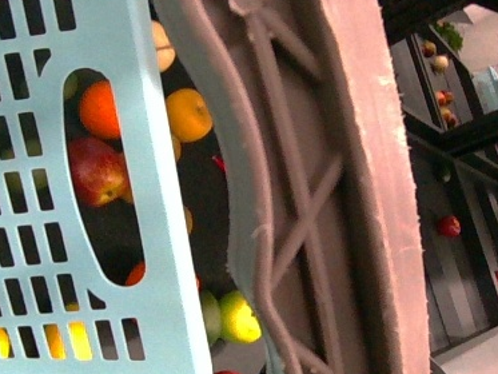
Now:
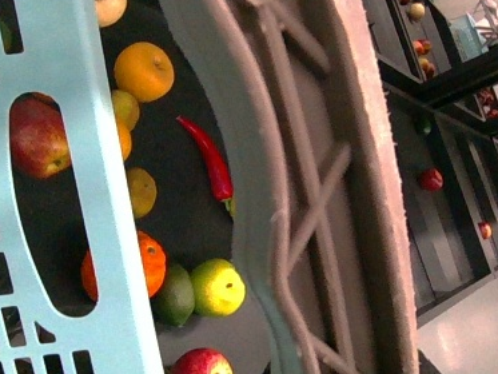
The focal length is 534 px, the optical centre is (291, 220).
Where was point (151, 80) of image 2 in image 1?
[193, 123]
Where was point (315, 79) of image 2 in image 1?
moved
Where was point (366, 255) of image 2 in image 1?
moved
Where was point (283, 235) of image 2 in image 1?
moved
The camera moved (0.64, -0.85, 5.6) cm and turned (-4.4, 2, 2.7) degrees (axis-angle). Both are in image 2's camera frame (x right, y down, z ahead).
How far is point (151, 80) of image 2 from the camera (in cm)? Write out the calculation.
In image 1: (193, 123)
Lens distortion: small
With the camera's turn undone = (193, 123) rotated by (4.4, -2, -2.7) degrees = (166, 84)
Parallax in x = 166 - 151 = 15 px
Pixels from centre = 166 - 291 = -125 px
Depth = (focal length * move right - pixels from centre * move ahead) / parallax = (534 * 0.64 - (-125) * 5.6) / 15 = (341.76 - (-700)) / 15 = 1041.76 / 15 = 69.5 cm
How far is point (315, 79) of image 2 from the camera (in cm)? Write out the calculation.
In image 1: it moved, so can't triangulate
Depth by eye: about 6.6 cm
